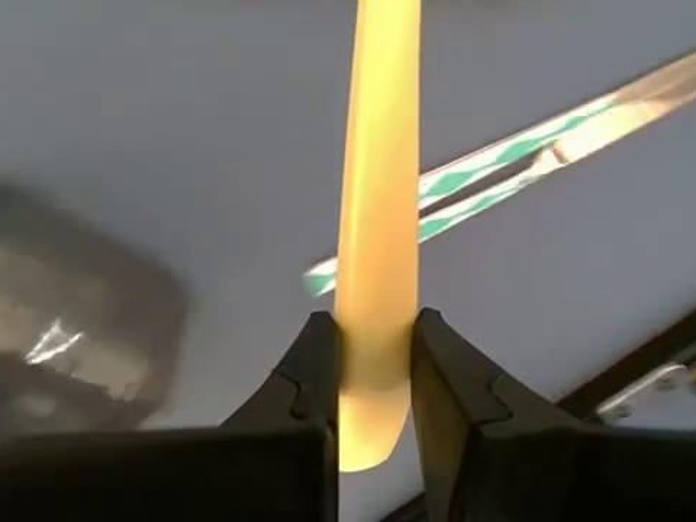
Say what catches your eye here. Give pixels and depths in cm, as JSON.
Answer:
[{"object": "pale yellow plastic utensil", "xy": [380, 218], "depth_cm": 9.3}]

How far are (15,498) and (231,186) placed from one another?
0.217 m

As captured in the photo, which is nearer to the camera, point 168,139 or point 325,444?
point 325,444

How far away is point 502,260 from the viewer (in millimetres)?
273

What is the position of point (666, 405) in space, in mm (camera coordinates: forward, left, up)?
(300, -198, -90)

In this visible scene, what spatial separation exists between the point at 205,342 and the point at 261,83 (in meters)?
0.153

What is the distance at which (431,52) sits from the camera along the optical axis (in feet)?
0.728

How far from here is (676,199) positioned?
0.868 ft

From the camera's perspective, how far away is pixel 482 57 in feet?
0.737

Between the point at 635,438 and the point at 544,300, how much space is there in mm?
265

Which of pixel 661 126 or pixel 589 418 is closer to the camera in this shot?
pixel 661 126

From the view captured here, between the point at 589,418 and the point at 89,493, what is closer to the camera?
the point at 89,493

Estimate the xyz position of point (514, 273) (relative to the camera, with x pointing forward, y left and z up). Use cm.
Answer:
(27.7, -9.6, -0.7)

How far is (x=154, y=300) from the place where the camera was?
0.265m

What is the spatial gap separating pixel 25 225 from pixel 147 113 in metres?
0.089

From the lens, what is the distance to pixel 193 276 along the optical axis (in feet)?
0.857

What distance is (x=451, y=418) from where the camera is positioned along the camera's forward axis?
74 millimetres

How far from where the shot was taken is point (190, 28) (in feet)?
0.683
